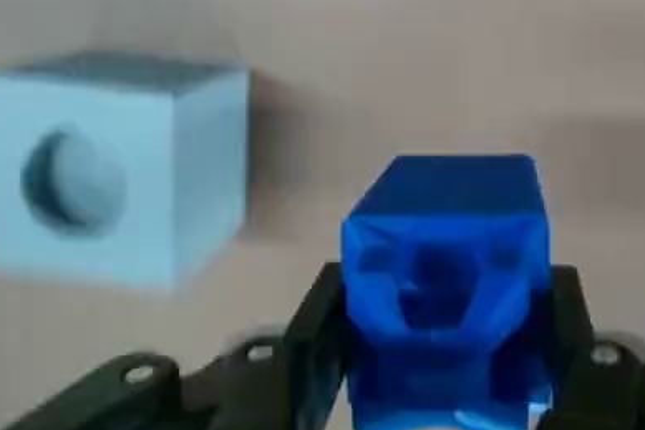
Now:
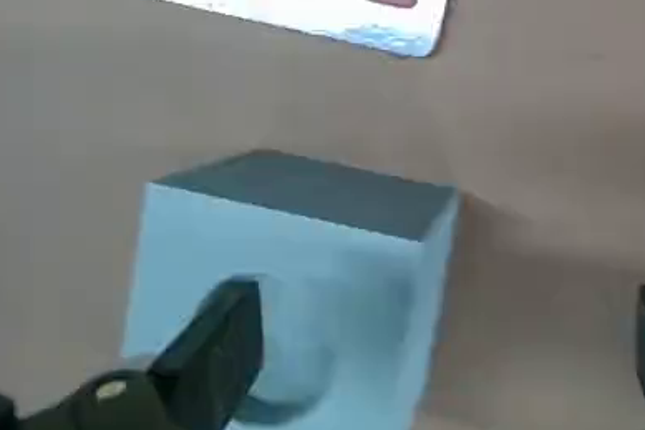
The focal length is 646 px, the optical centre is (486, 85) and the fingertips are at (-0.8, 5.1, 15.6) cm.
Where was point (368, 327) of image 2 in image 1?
[146, 161]
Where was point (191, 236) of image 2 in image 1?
[8, 110]
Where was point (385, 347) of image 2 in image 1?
[160, 174]
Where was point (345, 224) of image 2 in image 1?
[117, 89]
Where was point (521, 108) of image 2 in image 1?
[287, 0]
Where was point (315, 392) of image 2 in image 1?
[116, 211]
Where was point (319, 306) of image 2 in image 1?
[110, 151]
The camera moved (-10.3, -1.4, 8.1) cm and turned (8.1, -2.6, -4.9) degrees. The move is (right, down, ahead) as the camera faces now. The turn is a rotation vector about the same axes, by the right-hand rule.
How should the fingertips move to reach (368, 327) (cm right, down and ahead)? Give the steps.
Match in image 1: (146, 161)
Lens distortion: small
Without the rotation = (146, 161) rotated by (-8.1, 2.6, 4.9) degrees = (166, 224)
Disparity in x = 166 − 368 = -202 px
Pixels from centre = 166 − 486 = -320 px
Depth = (focal length × move right − pixels from centre × move ahead) / disparity = (646 × (-10.3) − (-320) × 8.1) / (-202) = (-6653.8 − (-2592)) / (-202) = -4061.8 / (-202) = 20.1 cm
Right of the camera = (x − centre x) × depth / focal length = (368 − 486) × 20.1 / 646 = -3.7 cm
Down from the camera = (y − centre y) × depth / focal length = (327 − 85) × 20.1 / 646 = 7.5 cm
From the fingertips = (right, down, depth) − fingertips = (-3.7, 7.5, 20.1) − (-0.8, 5.1, 15.6) = (-2.9, 2.4, 4.5) cm
Would the fingertips close on that exact spot? no
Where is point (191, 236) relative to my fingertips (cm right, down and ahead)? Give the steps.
Match in image 1: (8, 110)
Lens distortion: small
Without the rotation = (8, 110) rotated by (-8.1, 2.6, 4.9) degrees = (43, 161)
Disparity in x = 43 − 191 = -148 px
Pixels from centre = 43 − 486 = -443 px
Depth = (focal length × move right − pixels from centre × move ahead) / disparity = (646 × (-10.3) − (-443) × 8.1) / (-148) = (-6653.8 − (-3588.3)) / (-148) = -3065.5 / (-148) = 20.7 cm
Right of the camera ≈ -9.6 cm
Down from the camera ≈ 4.9 cm
From the fingertips = (right, down, depth) − fingertips = (-9.6, 4.9, 20.7) − (-0.8, 5.1, 15.6) = (-8.8, -0.2, 5.1) cm
Would the fingertips close on that exact spot? no
